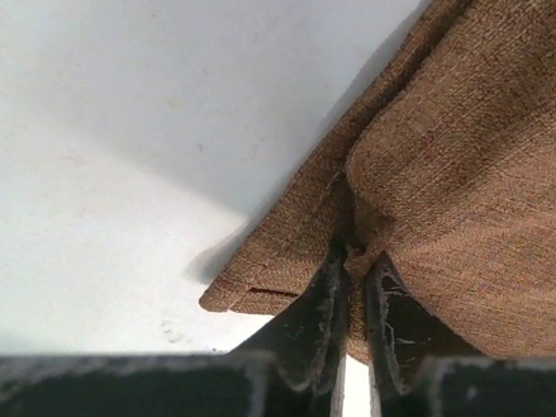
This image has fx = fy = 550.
<question>Estimate the camera's range to pixel (353,230).</question>
<answer>14.1 cm.</answer>
<question>Checking: how far is pixel (51,24) from my camera right now?</question>
<answer>9.9 cm.</answer>
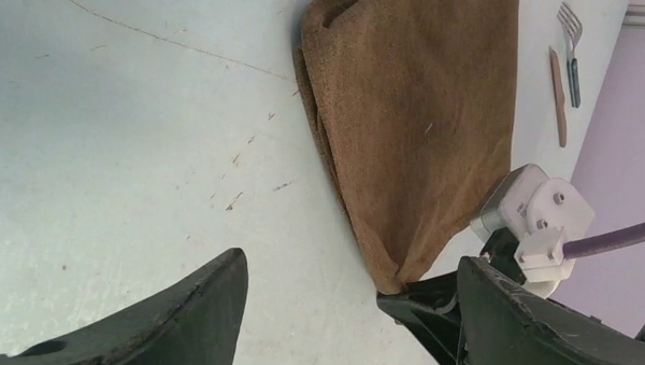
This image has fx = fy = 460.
<question>Estimate the camera's range to pixel (246,100).</question>
<answer>20.9 cm.</answer>
<question>Checking: how far is pixel (128,274) from my camera right now?</question>
<answer>18.6 cm.</answer>
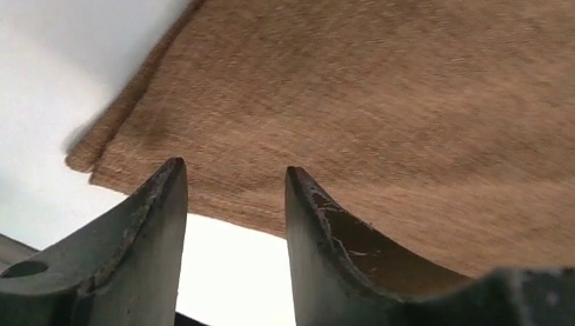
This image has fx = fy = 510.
<question>Estimate the camera's range to pixel (192,273).</question>
<answer>21.5 cm.</answer>
<question>Checking: how far is pixel (141,271) from my camera right now?</question>
<answer>9.1 cm.</answer>
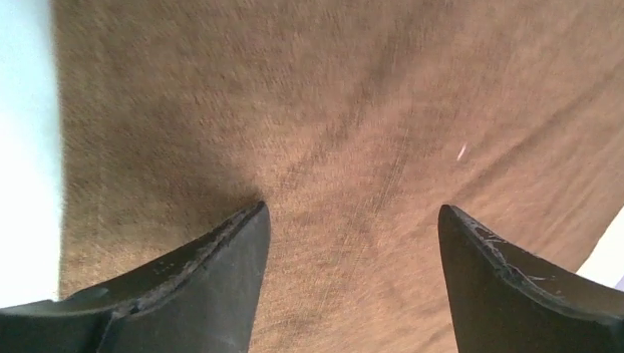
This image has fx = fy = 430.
<question>Estimate the camera's range to pixel (492,200).</question>
<answer>24.7 cm.</answer>
<question>Checking: how far is pixel (363,99) from my camera right now?</question>
<answer>14.9 cm.</answer>
